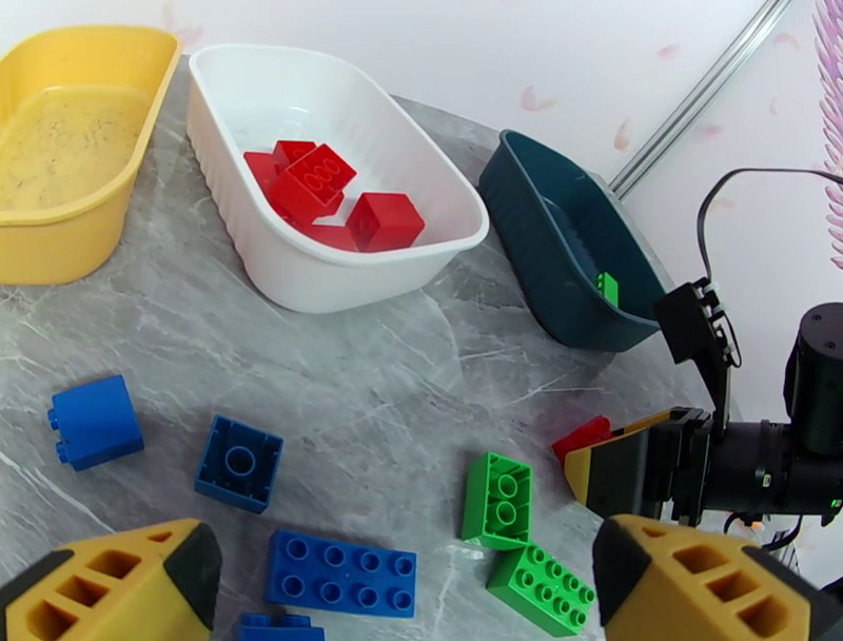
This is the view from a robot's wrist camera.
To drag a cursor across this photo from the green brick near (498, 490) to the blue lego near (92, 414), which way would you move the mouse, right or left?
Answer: left
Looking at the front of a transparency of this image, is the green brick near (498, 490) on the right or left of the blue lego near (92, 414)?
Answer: right
